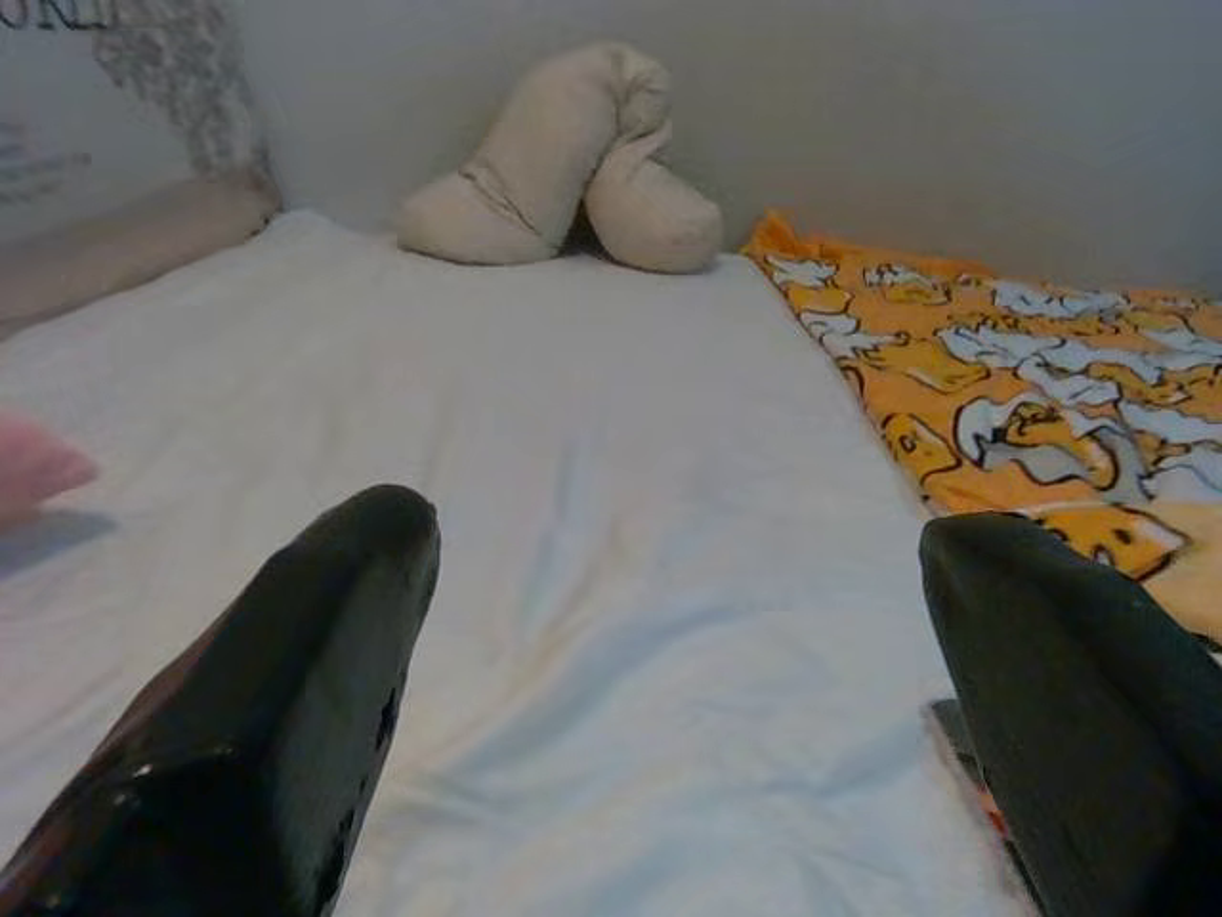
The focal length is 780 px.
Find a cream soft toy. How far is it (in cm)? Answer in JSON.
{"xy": [579, 132], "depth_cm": 105.4}
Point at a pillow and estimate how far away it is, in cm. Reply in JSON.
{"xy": [41, 467], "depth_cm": 42.3}
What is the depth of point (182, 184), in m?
1.02
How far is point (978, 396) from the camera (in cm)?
76.0
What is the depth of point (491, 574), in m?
0.45
